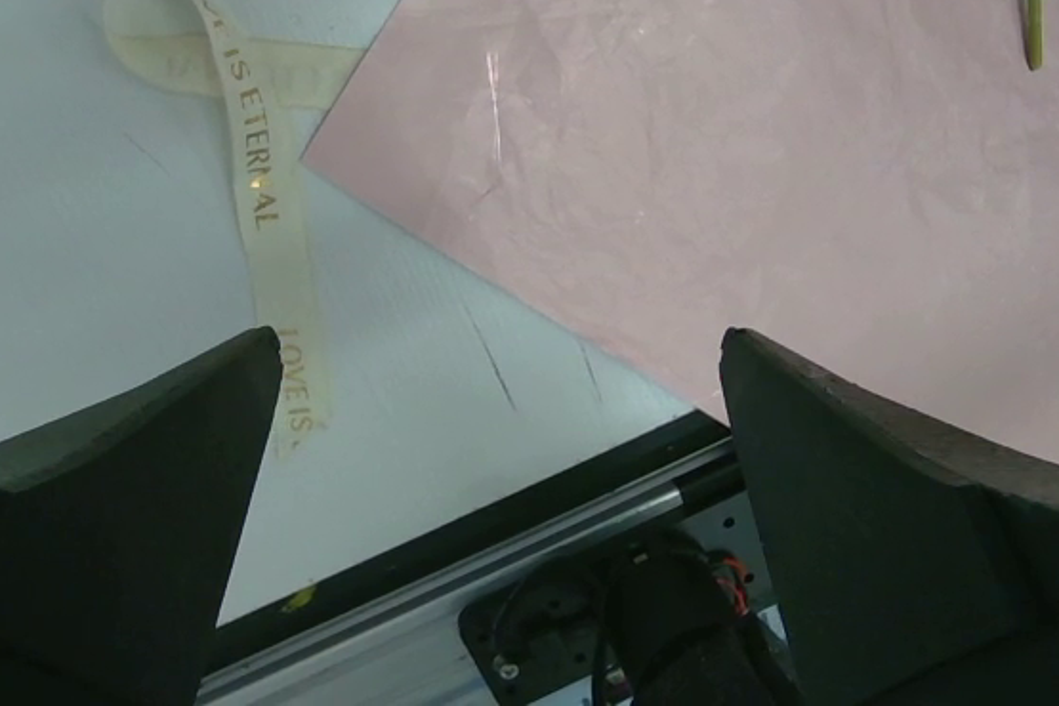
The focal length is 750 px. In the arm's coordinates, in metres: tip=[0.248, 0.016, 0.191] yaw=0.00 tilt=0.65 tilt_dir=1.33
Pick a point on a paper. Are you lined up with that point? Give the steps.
Paper: at (699, 81)
Spot straight below the gripper: (430, 197)
Error right in the picture ≈ 0.117 m
Error up in the picture ≈ 0.047 m
Picture right, in the arm's axes = (cos(yaw), sin(yaw)) = (cos(0.00), sin(0.00)) = (1.000, 0.000)
Picture up, in the arm's axes = (-sin(yaw), cos(yaw)) = (0.000, 1.000)
Move = error right × picture right + error up × picture up = 0.117 × (1.000, 0.000) + 0.047 × (0.000, 1.000) = (0.117, 0.047) m
Target = tip + move = (0.248, 0.016) + (0.117, 0.047) = (0.365, 0.063) m
Length of the move = √(0.117² + 0.047²) = 0.126 m
Lined up (within 0.02 m)? 0.126 ≥ 0.02, so no
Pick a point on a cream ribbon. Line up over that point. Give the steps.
Cream ribbon: at (262, 77)
Spot straight below the gripper: (430, 197)
Error right in the picture ≈ -0.064 m
Error up in the picture ≈ 0.050 m
Picture right, in the arm's axes = (cos(yaw), sin(yaw)) = (cos(0.00), sin(0.00)) = (1.000, 0.000)
Picture up, in the arm's axes = (-sin(yaw), cos(yaw)) = (0.000, 1.000)
Move = error right × picture right + error up × picture up = -0.064 × (1.000, 0.000) + 0.050 × (0.000, 1.000) = (-0.064, 0.050) m
Target = tip + move = (0.248, 0.016) + (-0.064, 0.050) = (0.184, 0.066) m
Length of the move = √((-0.064)² + 0.050²) = 0.081 m
Lined up before the move (within 0.02 m)? 0.081 ≥ 0.02, so no
